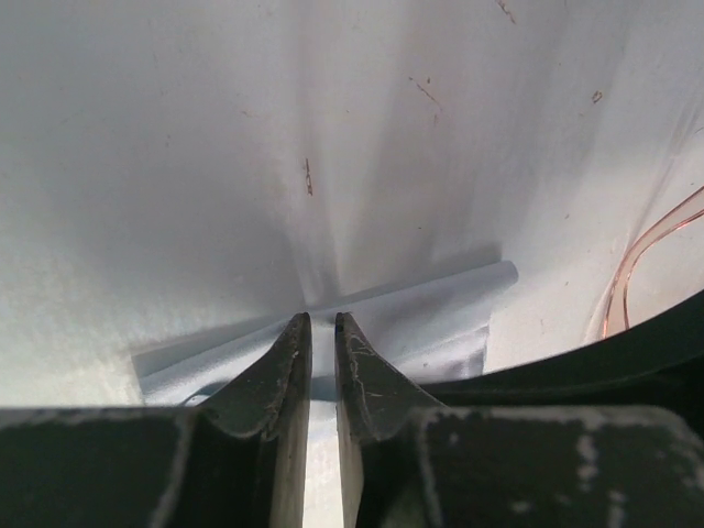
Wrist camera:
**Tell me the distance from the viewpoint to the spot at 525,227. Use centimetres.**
18.1 cm.

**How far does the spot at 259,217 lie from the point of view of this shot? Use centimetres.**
12.4 cm.

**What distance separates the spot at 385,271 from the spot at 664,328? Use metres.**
0.077 m.

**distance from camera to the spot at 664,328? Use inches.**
4.7 in.

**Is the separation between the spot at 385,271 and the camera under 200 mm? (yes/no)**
Yes.

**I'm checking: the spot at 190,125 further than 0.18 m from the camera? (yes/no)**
No.

